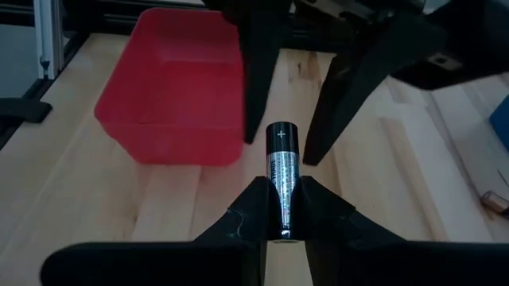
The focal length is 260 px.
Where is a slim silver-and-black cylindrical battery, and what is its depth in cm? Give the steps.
Position in the image: (281, 130)
Endpoints: (281, 121), (285, 238)
Apparent span = √((285 − 281)² + (238 − 121)²) = 117 px
Physical span ≈ 4.9 cm
Distance from the camera = focal length × physical span / apparent span = 260 × 4.9 / 117 = 10.9 cm
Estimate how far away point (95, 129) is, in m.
0.275
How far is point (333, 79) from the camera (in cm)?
13.4
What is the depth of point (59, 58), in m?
0.325
